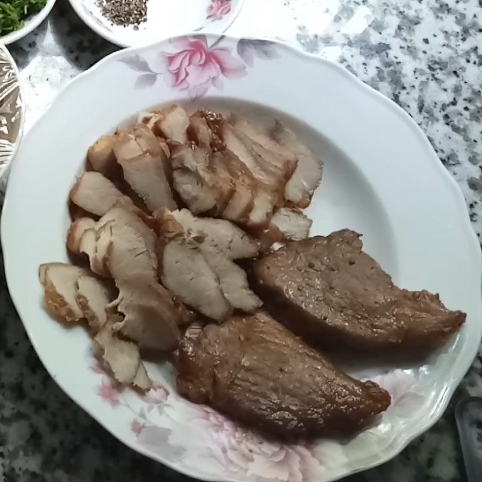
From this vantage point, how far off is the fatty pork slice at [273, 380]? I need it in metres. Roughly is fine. 0.50
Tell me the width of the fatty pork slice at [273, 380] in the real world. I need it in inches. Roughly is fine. 2
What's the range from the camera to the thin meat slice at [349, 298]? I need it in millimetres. 526
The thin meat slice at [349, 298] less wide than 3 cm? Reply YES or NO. NO
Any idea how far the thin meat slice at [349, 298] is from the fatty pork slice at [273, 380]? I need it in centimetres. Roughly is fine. 6
